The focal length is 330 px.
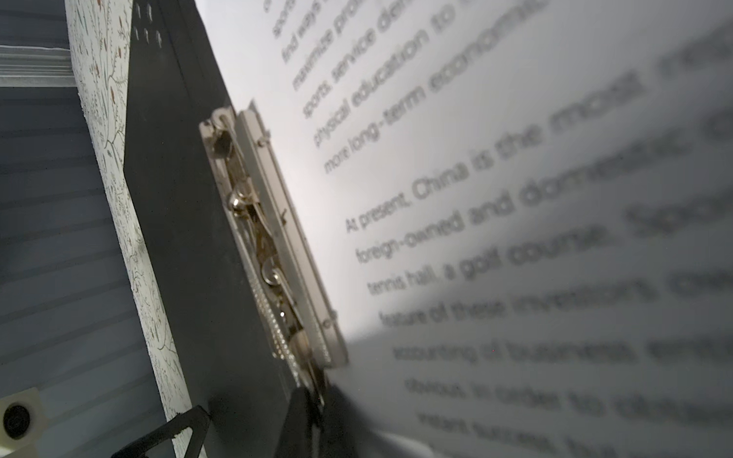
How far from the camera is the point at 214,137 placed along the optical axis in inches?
3.68

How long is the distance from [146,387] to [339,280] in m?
0.665

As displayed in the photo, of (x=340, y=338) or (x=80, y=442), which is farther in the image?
(x=80, y=442)

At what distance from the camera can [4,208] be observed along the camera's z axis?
0.458 m

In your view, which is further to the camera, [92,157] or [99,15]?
[92,157]

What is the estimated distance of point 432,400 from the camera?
6.7 cm

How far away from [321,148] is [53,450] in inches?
27.73

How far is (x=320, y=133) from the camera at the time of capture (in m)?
0.071

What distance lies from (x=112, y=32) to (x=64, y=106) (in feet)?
1.620

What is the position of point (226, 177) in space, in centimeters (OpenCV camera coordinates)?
(-4.5, -1.5, 9.7)

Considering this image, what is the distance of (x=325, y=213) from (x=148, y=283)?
378 mm

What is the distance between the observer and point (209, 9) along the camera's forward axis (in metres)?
0.094

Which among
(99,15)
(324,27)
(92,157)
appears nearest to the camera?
(324,27)

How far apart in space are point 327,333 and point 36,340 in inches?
25.94

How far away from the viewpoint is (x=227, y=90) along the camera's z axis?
97 millimetres

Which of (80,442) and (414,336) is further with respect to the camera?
(80,442)

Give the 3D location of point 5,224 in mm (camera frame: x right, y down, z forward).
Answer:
(-593, -6, 455)

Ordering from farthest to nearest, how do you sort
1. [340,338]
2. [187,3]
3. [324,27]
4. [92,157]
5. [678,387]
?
[92,157]
[187,3]
[340,338]
[324,27]
[678,387]

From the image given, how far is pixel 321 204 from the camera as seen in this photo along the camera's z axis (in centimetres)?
7.7

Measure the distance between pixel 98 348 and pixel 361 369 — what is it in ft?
2.145

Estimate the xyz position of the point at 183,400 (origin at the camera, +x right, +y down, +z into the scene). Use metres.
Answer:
(-0.199, 0.173, 0.333)

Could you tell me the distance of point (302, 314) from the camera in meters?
0.088

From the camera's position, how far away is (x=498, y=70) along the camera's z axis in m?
0.045
